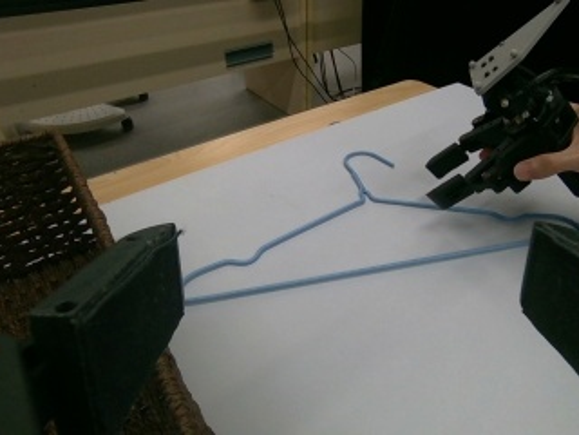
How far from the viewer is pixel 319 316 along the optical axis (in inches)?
12.35

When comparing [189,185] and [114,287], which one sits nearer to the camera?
[114,287]

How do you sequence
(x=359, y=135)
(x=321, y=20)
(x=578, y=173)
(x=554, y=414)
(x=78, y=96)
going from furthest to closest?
(x=321, y=20) → (x=78, y=96) → (x=359, y=135) → (x=578, y=173) → (x=554, y=414)

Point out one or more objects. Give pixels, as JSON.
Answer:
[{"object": "hanger", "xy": [335, 272]}]

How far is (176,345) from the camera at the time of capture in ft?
0.982

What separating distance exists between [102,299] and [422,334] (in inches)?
10.89

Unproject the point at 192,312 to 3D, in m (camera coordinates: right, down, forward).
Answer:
(-0.078, 0.077, 0.322)

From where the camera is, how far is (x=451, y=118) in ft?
1.893

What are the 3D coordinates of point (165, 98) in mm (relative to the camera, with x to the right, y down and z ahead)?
(-654, -629, 2119)

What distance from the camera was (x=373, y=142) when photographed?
526 millimetres

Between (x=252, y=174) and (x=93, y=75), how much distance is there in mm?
1093

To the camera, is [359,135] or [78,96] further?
[78,96]

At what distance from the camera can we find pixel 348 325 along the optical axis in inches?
12.02

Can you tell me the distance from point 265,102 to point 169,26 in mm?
765

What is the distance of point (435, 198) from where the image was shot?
0.374 m

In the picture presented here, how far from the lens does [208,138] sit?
5.821 feet

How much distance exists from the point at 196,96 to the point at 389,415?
2.104m

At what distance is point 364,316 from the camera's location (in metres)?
0.312
